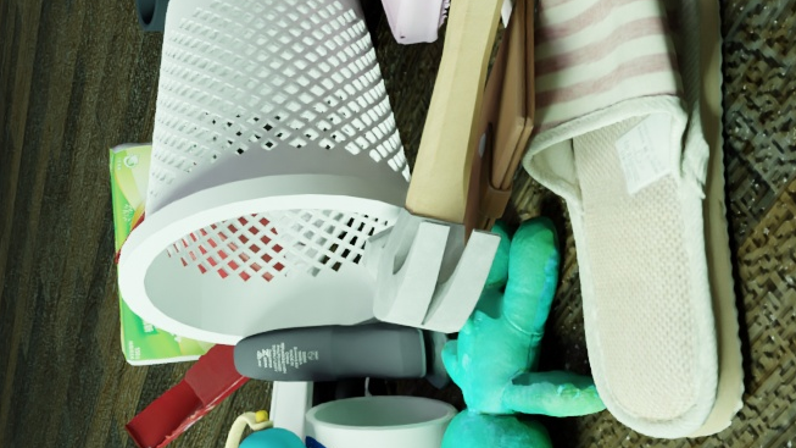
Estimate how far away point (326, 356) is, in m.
0.666
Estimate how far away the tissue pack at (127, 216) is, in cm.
102.8
